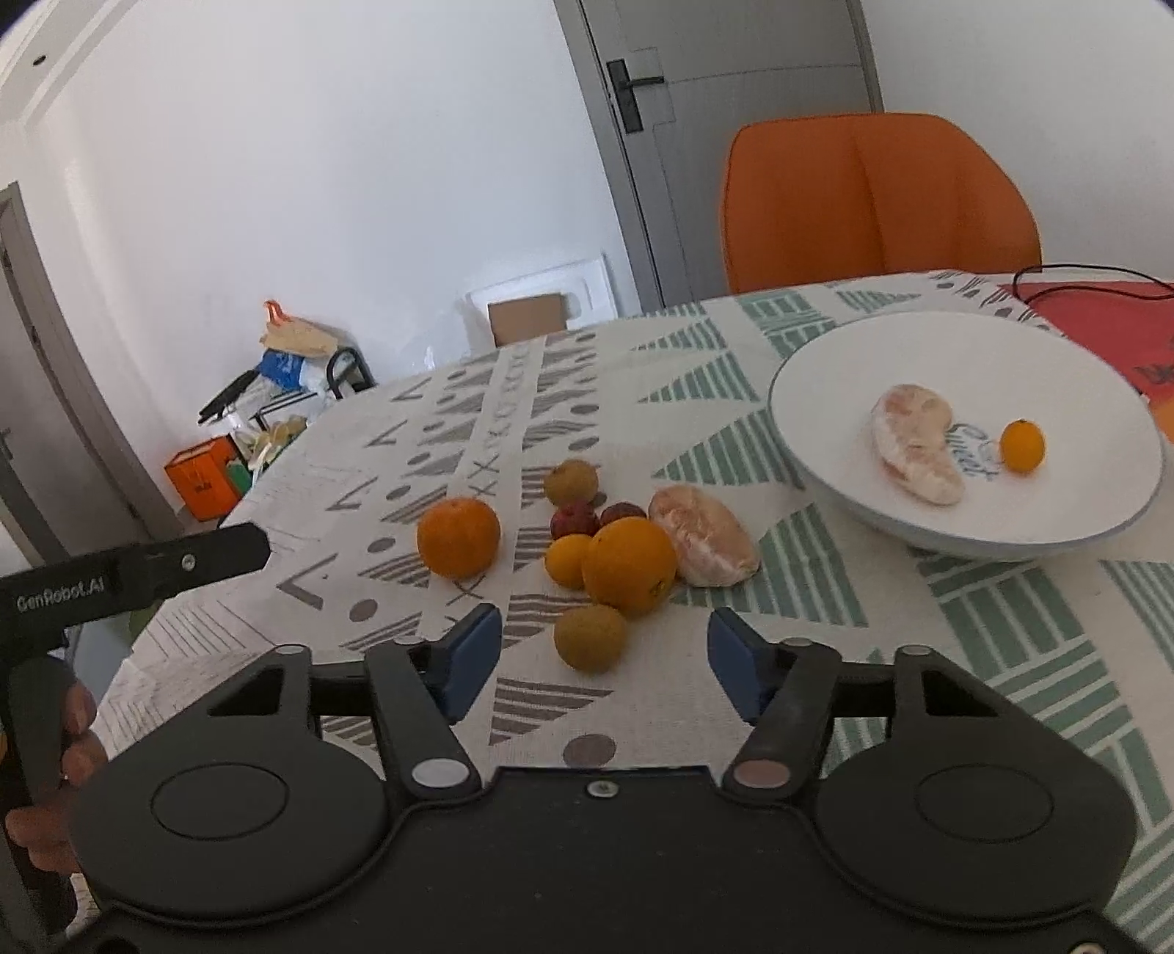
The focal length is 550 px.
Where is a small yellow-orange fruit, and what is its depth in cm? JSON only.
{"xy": [569, 559], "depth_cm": 23.5}
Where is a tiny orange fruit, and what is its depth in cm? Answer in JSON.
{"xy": [1021, 444], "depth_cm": 20.1}
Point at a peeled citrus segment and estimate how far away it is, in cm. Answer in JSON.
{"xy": [704, 545], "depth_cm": 21.8}
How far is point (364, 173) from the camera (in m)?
1.423
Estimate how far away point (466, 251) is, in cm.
158.9
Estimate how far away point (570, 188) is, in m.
1.463
